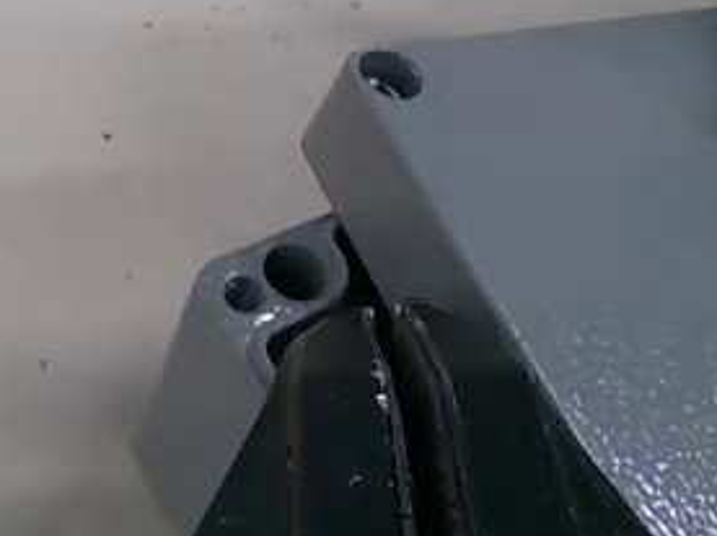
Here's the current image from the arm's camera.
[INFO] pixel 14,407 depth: 5.1 inches
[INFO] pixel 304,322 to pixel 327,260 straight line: 0.3 inches
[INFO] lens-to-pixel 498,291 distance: 3.9 inches
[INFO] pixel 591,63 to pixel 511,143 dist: 0.8 inches
